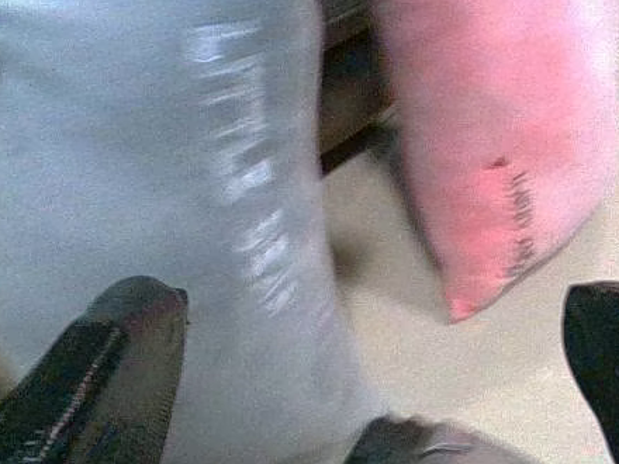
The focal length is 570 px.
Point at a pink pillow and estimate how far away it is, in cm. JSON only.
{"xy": [500, 17], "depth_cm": 39.3}
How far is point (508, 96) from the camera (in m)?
0.43
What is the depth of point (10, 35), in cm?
19.1
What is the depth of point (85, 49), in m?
0.20
